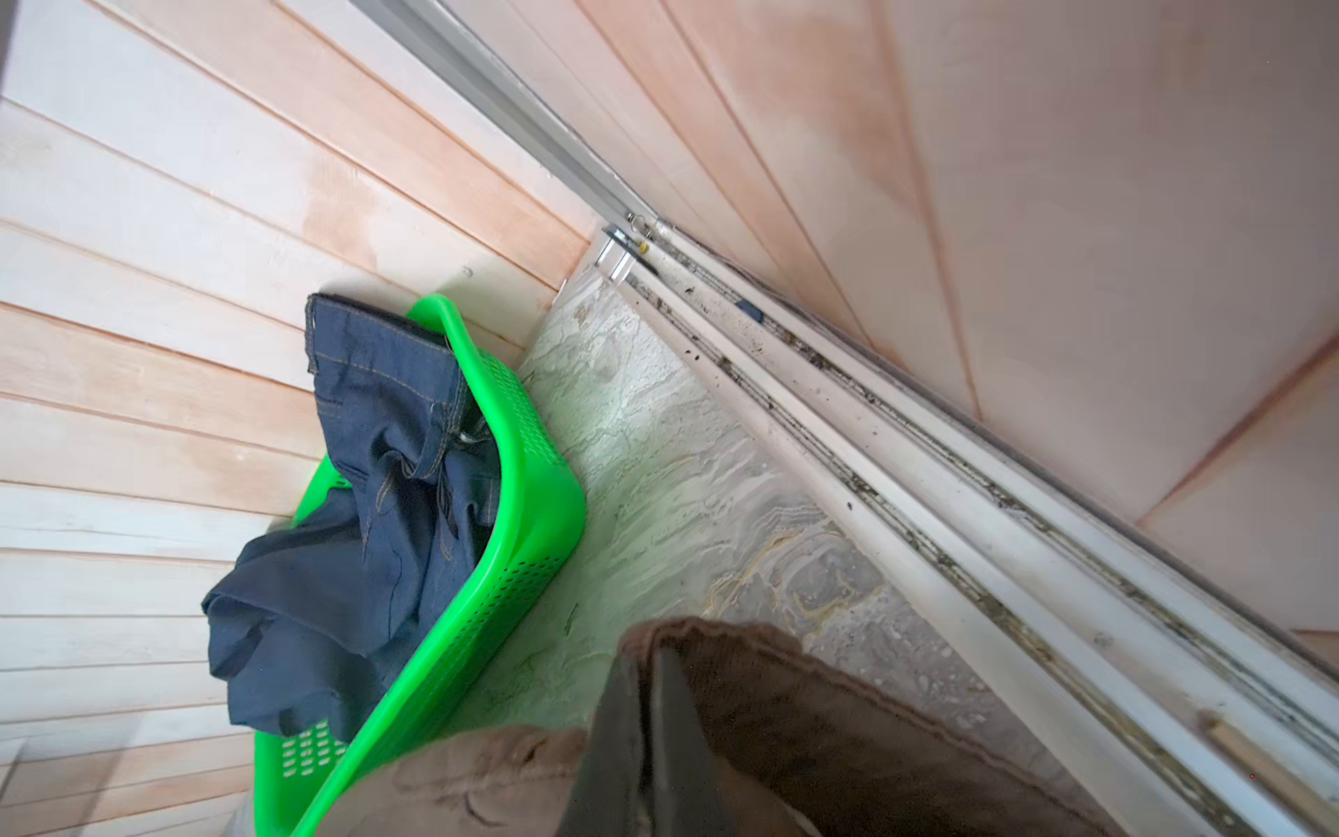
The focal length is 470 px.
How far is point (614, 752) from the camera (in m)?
0.07
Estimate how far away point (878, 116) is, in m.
0.10
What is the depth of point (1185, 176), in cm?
6.4
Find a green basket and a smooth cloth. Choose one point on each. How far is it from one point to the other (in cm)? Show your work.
Green basket: at (309, 765), depth ≈ 38.6 cm
Smooth cloth: at (332, 597), depth ≈ 39.2 cm
Gap across the image ≈ 12.9 cm
Depth gap = 39.2 - 38.6 = 0.6 cm
Total distance = sqrt(gap across the image^2 + depth gap^2) = sqrt(12.9^2 + 0.6^2) = 12.9 cm
